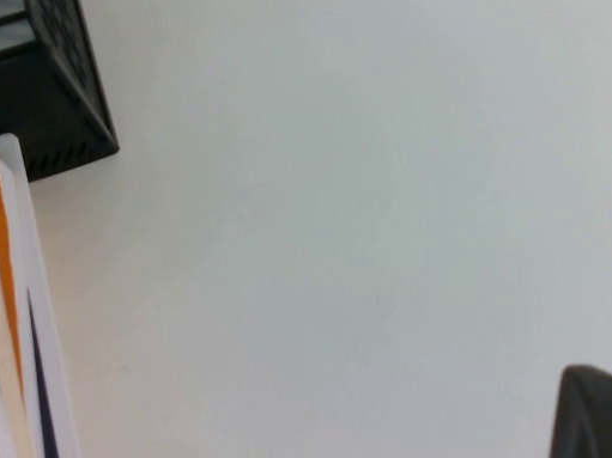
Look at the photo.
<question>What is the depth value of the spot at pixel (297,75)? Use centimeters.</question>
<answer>41.2 cm</answer>
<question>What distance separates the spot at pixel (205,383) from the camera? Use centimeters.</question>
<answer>35.3 cm</answer>
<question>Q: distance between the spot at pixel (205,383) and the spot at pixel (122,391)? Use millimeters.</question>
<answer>40 mm</answer>
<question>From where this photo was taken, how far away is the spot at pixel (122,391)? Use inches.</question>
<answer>14.0 in</answer>
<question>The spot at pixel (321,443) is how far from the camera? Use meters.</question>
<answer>0.339 m</answer>
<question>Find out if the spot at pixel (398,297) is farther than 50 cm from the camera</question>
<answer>Nope</answer>
